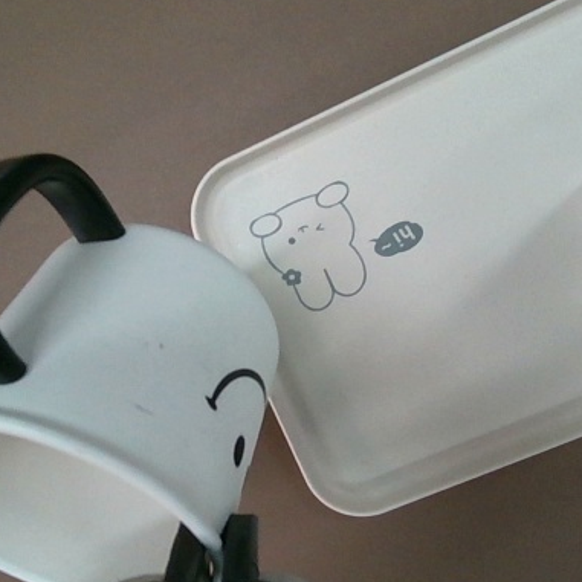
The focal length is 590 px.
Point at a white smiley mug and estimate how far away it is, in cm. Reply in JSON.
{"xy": [93, 422], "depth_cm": 12.1}
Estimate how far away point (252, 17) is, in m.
0.326
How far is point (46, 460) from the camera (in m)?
0.185
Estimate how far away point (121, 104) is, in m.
0.339
